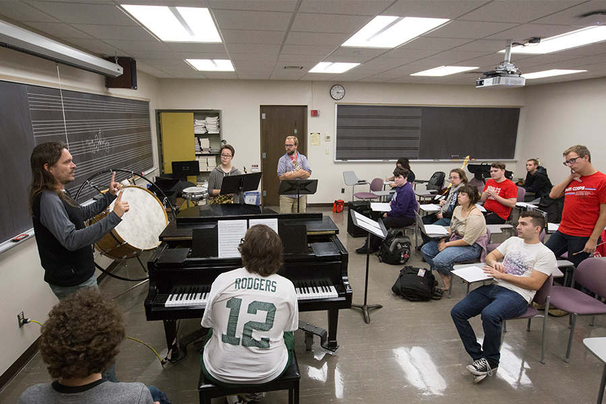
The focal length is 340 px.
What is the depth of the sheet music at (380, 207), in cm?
492.4
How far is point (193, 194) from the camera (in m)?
4.62
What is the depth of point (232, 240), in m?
2.41
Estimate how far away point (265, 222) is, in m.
2.53
